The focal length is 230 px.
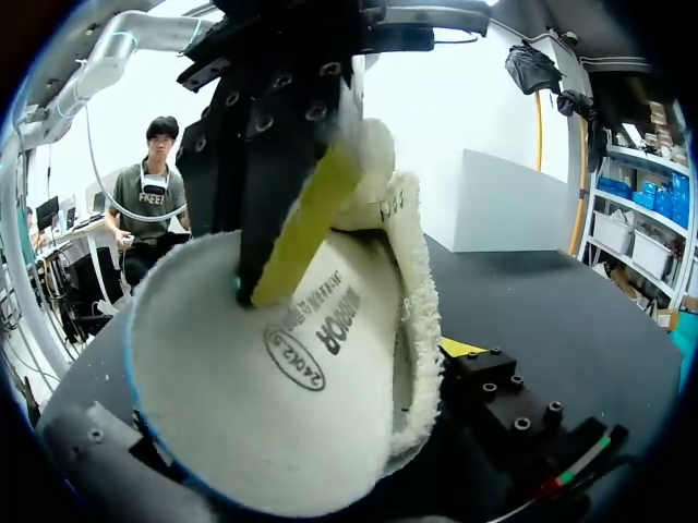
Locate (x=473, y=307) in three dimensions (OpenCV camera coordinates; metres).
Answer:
(0.106, 0.041, 0.172)

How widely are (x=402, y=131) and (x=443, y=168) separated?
1296 mm

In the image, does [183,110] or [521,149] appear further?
[521,149]

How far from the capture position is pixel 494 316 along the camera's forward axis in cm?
15.8

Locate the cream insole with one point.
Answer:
(284, 371)

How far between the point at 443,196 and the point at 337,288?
268 mm

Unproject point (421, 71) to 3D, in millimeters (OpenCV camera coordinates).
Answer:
(504, -1325, 1149)

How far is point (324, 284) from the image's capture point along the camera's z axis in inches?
3.83

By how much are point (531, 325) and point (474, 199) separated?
0.187 m

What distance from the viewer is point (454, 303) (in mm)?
180

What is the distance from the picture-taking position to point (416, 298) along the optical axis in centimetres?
10.5

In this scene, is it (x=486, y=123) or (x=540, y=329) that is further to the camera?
(x=486, y=123)

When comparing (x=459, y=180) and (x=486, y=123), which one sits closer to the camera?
(x=459, y=180)

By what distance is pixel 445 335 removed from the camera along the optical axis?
0.468ft

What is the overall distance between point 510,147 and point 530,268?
1695 millimetres

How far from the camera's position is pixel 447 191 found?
29.1 cm

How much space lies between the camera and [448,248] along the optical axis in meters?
0.300

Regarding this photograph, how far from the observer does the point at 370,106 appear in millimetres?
1274
